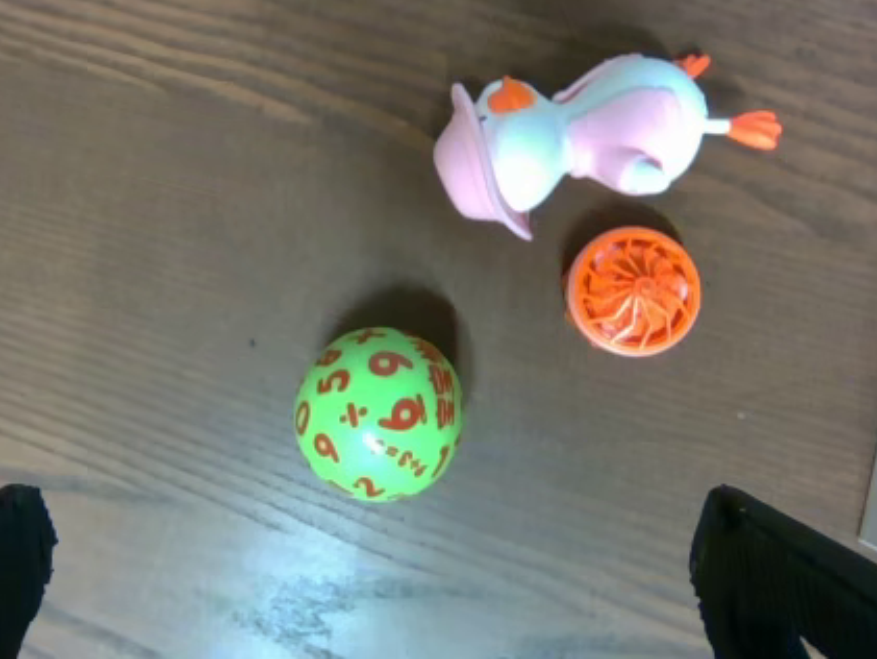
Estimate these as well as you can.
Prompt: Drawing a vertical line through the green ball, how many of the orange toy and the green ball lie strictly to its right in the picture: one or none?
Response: one

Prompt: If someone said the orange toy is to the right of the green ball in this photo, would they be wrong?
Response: no

